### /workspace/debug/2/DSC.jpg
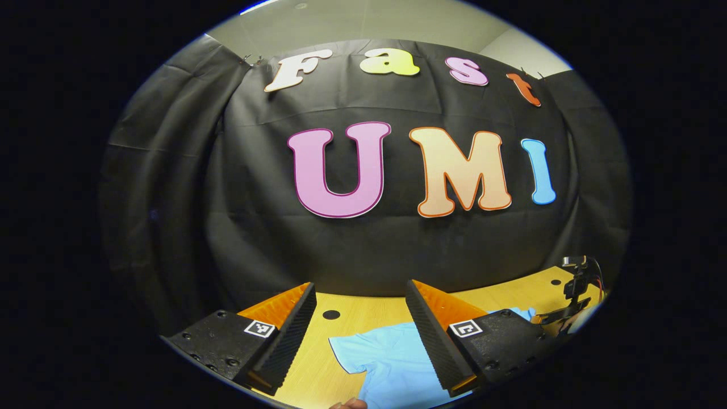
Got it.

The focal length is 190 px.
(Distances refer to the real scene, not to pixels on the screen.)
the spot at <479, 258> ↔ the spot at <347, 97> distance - 75.2 cm
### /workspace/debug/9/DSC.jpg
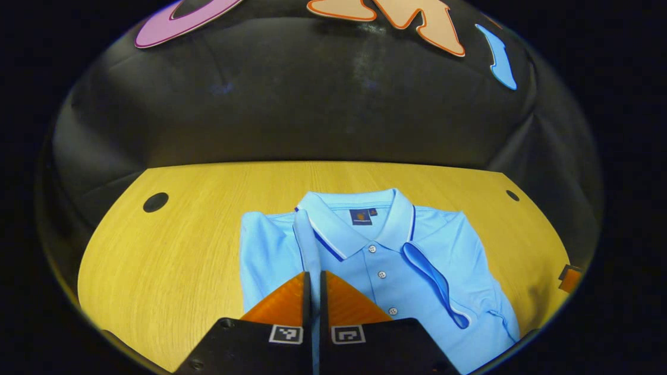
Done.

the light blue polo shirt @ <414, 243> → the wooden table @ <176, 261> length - 26.0 cm
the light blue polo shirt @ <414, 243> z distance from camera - 18.1 cm
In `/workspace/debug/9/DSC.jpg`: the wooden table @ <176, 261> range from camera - 13.8 cm
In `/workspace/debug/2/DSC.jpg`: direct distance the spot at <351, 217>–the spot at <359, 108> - 40.1 cm
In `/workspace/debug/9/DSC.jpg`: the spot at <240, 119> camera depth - 26.1 cm
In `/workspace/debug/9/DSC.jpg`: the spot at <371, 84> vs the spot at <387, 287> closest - the spot at <387, 287>
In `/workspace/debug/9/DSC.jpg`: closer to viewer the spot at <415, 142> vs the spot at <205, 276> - the spot at <205, 276>
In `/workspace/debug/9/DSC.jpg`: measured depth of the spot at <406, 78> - 25.8 cm
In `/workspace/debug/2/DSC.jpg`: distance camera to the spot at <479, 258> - 46.4 cm
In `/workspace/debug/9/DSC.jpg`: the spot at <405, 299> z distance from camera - 13.8 cm
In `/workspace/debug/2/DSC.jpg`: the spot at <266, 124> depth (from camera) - 55.9 cm
